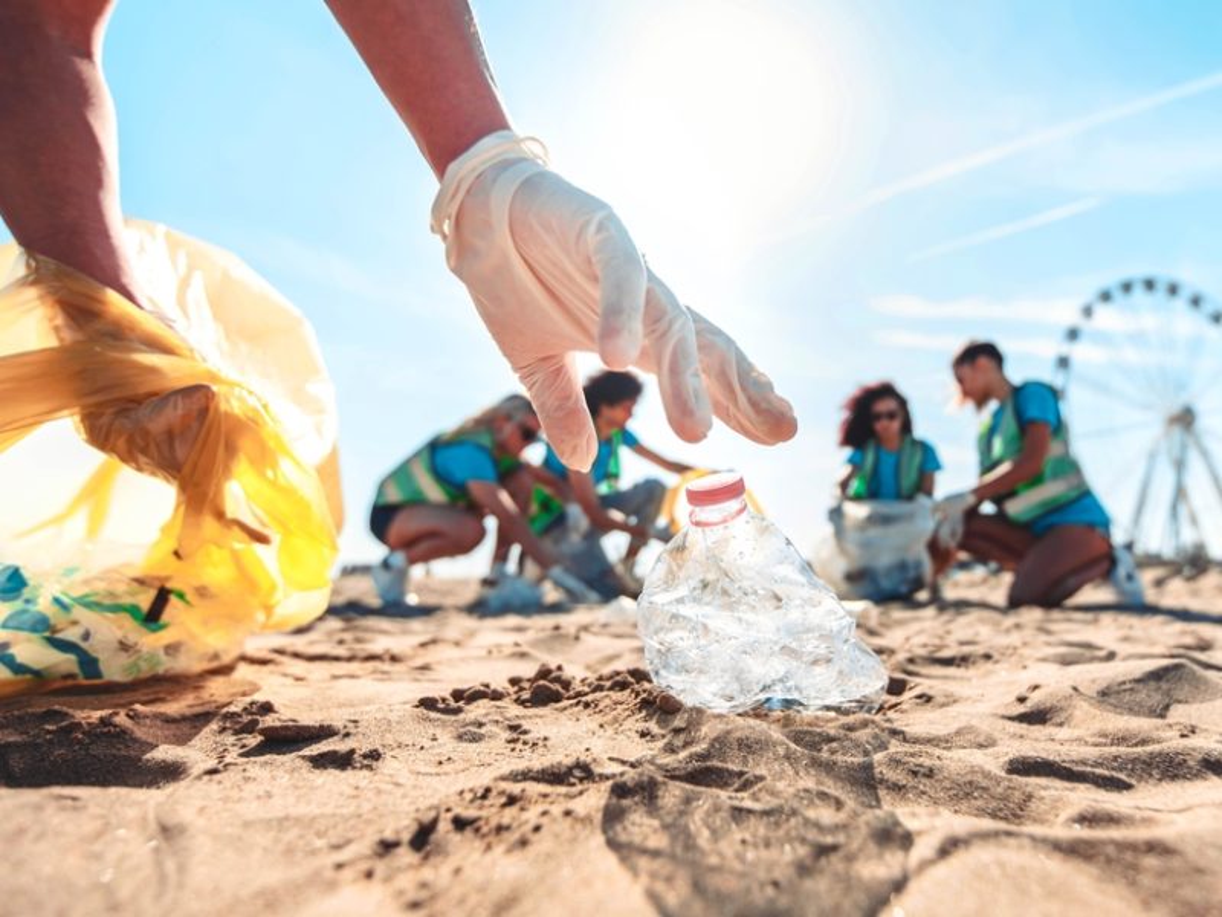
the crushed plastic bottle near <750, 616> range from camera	0.466 m
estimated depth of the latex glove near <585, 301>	0.478 m
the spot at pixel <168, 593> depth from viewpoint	0.514 m
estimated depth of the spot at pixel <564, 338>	0.493 m
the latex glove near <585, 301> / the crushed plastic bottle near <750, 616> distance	0.162 m
